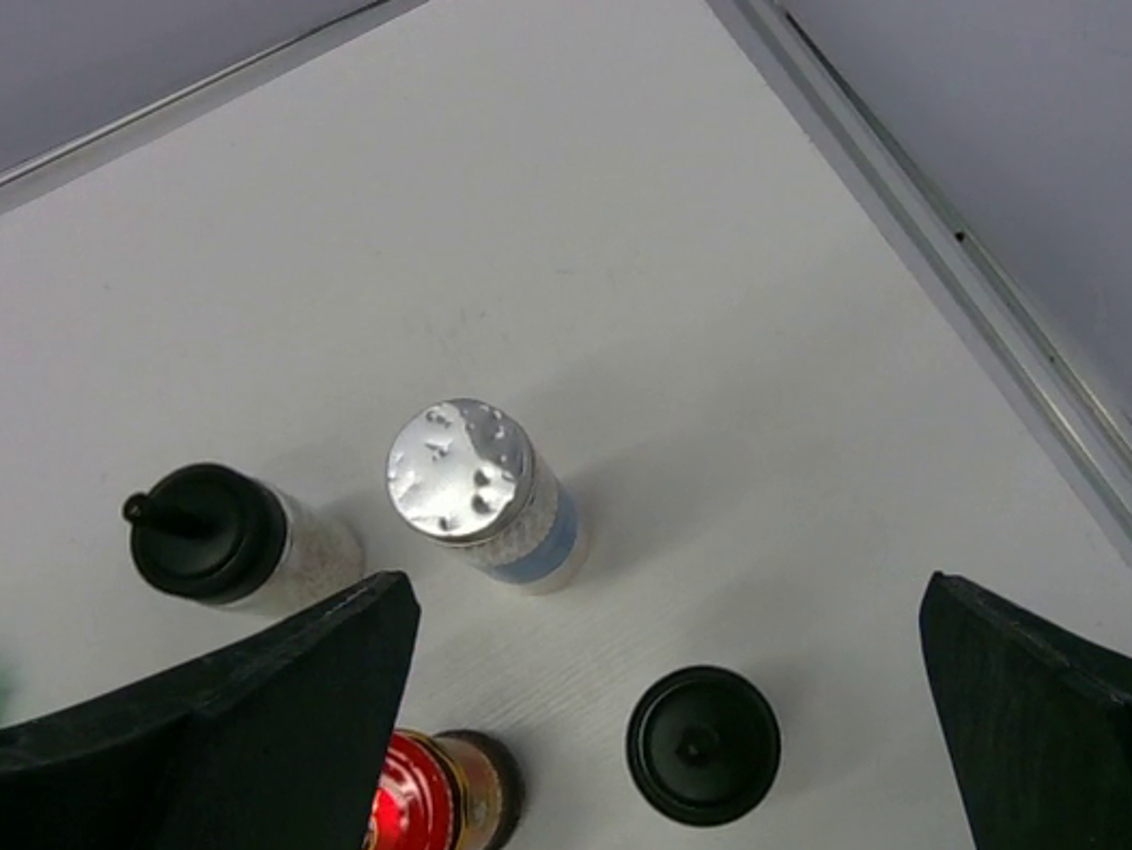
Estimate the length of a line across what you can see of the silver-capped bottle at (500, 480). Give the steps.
Real size ≈ 5.3 cm
Edge pixels: (455, 552), (528, 438)
Apparent size = √((528 − 455)² + (552 − 438)²) = 135 px
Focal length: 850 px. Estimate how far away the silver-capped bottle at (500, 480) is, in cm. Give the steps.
Depth = focal length × real size ÷ apparent size = 850 × 5.3 ÷ 135 = 33.4 cm
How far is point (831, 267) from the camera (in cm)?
50.6
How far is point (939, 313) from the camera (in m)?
0.492
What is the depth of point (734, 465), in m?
0.474
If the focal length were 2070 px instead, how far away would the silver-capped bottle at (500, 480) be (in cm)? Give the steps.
Depth = focal length × real size ÷ apparent size = 2070 × 5.3 ÷ 135 = 81.3 cm
